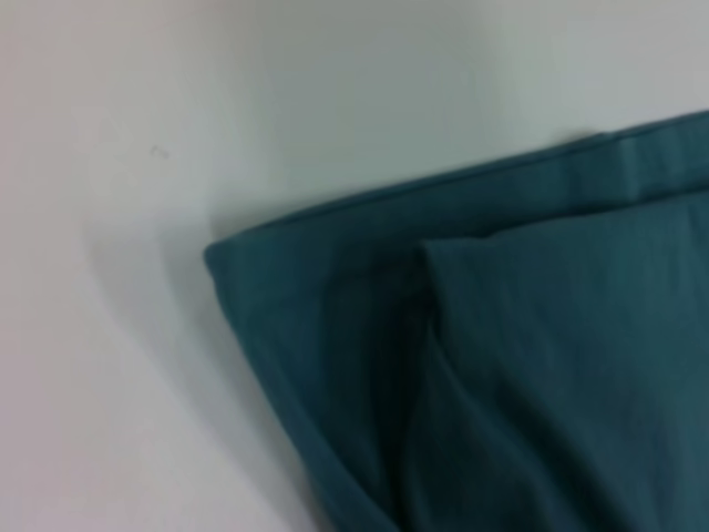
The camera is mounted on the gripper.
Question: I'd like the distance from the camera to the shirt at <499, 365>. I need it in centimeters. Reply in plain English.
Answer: Measured from the camera, the shirt at <499, 365> is 20.9 cm away.

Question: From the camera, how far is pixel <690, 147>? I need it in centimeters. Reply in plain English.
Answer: Seen from the camera, pixel <690, 147> lies at a depth of 29.9 cm.

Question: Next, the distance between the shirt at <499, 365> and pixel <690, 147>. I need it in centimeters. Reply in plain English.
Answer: Measured point to point, the shirt at <499, 365> and pixel <690, 147> are 16.0 cm apart.

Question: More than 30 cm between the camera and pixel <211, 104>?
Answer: Nope.

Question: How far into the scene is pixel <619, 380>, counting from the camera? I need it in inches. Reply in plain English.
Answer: Pixel <619, 380> is at a depth of 9.4 in.

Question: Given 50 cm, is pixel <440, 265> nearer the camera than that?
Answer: Yep.

